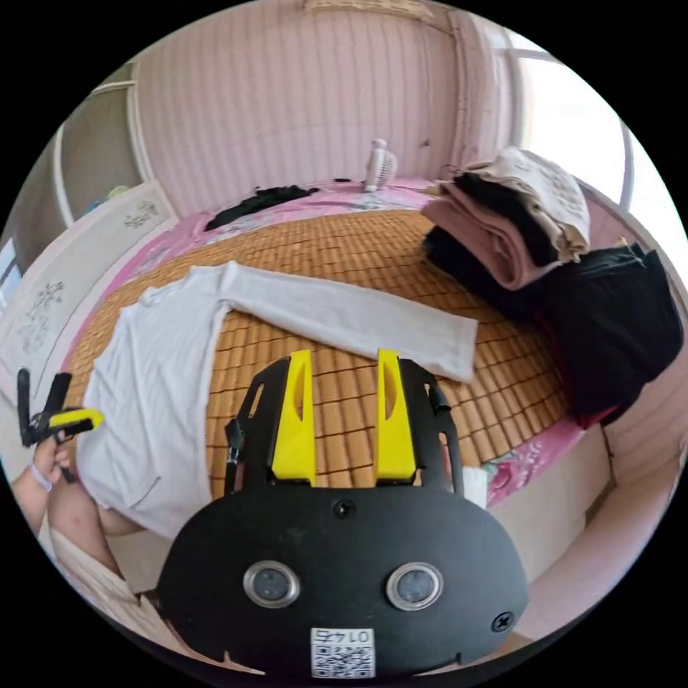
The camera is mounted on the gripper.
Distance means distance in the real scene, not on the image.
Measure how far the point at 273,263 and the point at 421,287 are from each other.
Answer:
~14.5 in
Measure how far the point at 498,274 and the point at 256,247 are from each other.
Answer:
~25.4 in
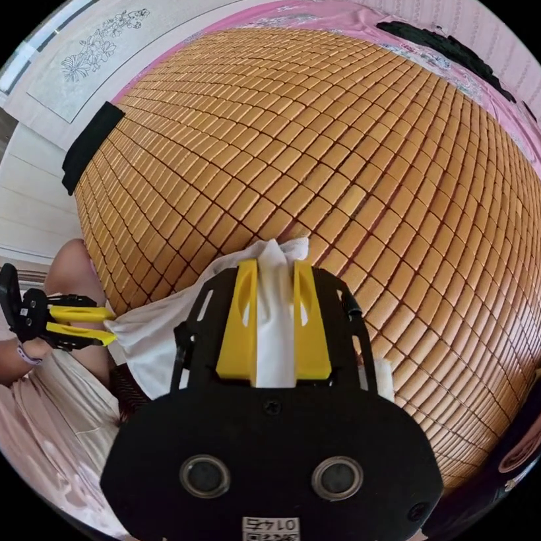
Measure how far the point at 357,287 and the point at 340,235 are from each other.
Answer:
~2.3 in
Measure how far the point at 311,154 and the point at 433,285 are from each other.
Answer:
~8.6 in
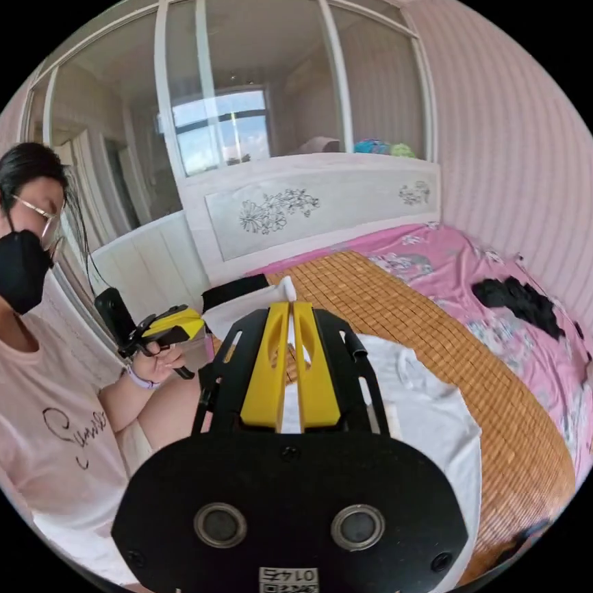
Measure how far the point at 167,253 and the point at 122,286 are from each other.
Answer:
~15.2 in
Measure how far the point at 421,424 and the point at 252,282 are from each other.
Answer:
~32.8 in
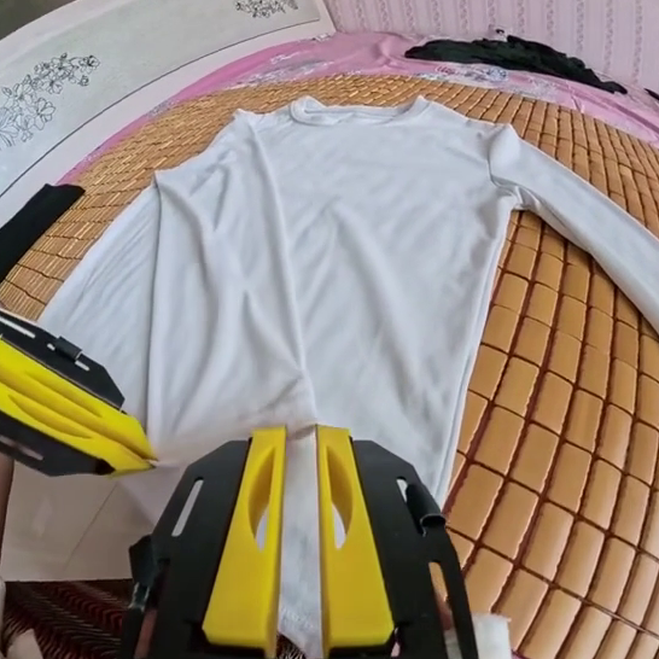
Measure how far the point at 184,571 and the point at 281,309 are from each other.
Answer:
~8.8 in
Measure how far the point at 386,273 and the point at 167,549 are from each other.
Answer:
~9.9 in
